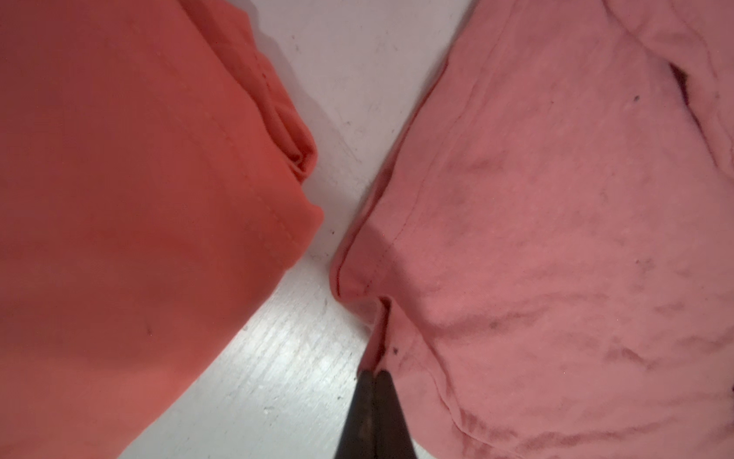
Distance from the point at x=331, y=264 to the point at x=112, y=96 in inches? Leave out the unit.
3.2
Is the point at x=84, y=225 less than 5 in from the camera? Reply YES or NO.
YES
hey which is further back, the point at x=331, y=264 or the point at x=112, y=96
point at x=331, y=264
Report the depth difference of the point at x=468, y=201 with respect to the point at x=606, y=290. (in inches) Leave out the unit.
-1.6
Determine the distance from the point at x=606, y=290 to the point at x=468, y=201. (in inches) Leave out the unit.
4.4
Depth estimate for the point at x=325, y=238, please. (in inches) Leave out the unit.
4.6
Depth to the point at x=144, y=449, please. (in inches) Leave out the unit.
4.6
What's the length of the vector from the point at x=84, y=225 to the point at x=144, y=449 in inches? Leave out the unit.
3.6
